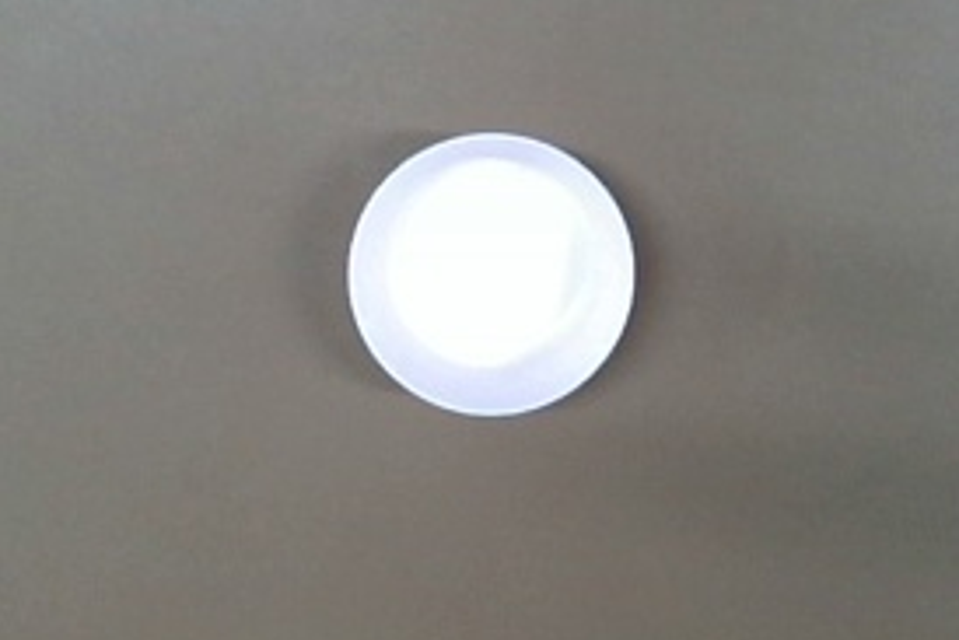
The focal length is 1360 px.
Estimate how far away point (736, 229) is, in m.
0.606
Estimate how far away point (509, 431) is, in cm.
62.2
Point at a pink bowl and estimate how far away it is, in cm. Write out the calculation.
Location: (495, 274)
Endpoints: (348, 276), (635, 276)
Apparent size = 635 - 348 = 287 px
True size ≈ 12.7 cm
Distance from the camera = focal length · true size / apparent size = 1360 · 12.7 / 287 = 60.2 cm
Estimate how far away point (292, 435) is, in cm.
62.4
